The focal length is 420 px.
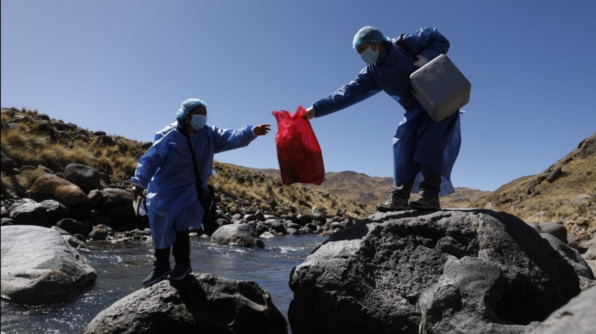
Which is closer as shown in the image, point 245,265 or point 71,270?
point 71,270

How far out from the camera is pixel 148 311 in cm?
364

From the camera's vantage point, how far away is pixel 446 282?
3.11m

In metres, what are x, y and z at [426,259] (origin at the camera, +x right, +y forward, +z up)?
(1.08, 3.55, -0.78)

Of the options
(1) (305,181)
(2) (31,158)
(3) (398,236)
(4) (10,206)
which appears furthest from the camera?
(2) (31,158)

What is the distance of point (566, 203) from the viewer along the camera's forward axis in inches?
871

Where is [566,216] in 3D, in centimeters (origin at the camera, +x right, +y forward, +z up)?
(1238, 1942, -226)

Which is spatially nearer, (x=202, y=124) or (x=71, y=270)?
(x=202, y=124)

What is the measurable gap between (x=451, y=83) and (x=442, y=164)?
80cm

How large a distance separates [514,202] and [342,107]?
2951 cm

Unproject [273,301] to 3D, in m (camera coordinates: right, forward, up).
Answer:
(-0.34, 5.79, -1.84)

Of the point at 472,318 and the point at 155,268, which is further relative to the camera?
the point at 155,268

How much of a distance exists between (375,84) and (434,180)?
3.91 ft

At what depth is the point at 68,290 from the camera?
5.46m

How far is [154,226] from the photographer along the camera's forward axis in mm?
3898

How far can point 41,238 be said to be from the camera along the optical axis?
6191 millimetres

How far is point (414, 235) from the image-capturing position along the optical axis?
3727mm

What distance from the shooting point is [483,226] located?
3.51m

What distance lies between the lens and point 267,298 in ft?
13.9

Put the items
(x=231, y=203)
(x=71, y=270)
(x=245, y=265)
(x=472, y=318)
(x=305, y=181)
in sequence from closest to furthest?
(x=472, y=318), (x=305, y=181), (x=71, y=270), (x=245, y=265), (x=231, y=203)

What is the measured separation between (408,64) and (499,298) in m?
2.32

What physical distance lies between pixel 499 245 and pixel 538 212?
22389 mm

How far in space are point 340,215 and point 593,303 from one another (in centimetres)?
2605
